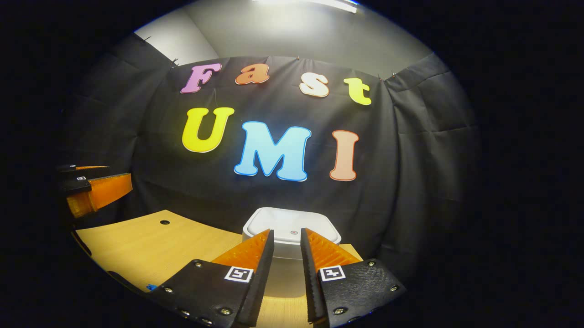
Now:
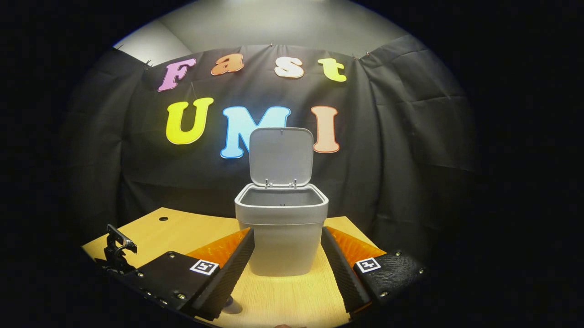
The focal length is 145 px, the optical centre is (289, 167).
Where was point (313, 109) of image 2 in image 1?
[334, 133]
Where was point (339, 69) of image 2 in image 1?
[364, 91]
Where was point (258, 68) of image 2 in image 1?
[283, 82]
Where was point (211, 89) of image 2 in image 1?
[234, 98]
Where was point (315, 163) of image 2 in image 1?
[329, 190]
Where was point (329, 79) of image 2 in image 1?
[353, 101]
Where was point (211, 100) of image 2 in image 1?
[231, 111]
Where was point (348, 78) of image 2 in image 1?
[373, 102]
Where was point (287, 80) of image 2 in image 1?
[311, 99]
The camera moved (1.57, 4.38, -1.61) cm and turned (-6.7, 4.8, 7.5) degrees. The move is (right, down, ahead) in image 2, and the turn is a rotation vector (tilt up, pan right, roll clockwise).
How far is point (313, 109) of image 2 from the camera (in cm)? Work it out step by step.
Same point in image 1: (334, 133)
Lens distortion: too large to triangulate
Estimated depth ≈ 71.6 cm
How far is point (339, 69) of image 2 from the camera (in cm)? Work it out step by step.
Same point in image 1: (364, 91)
Lens distortion: too large to triangulate
Estimated depth ≈ 72.2 cm
